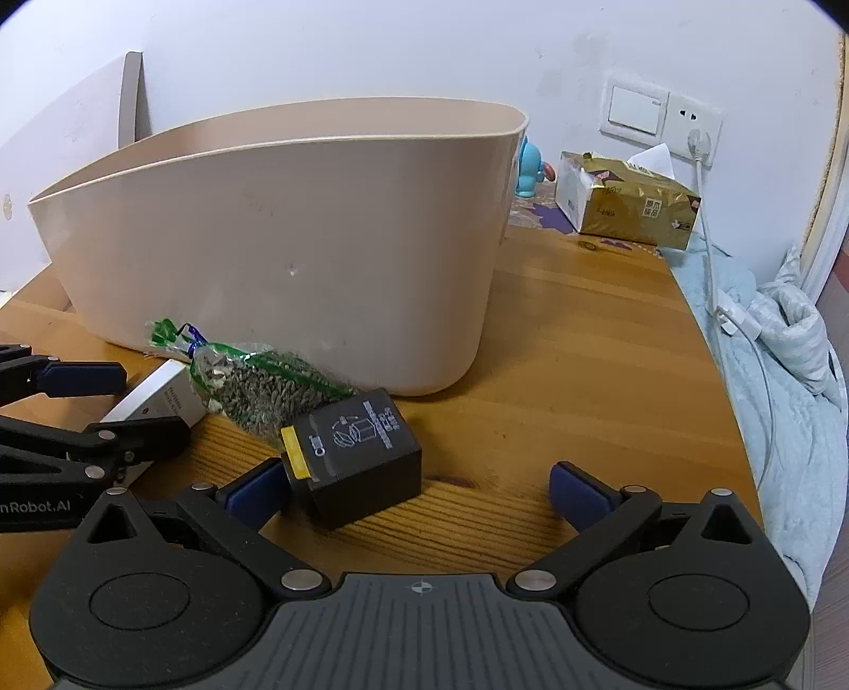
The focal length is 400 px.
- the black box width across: 4.3cm.
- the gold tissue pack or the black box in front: The black box.
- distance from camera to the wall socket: 36.0cm.
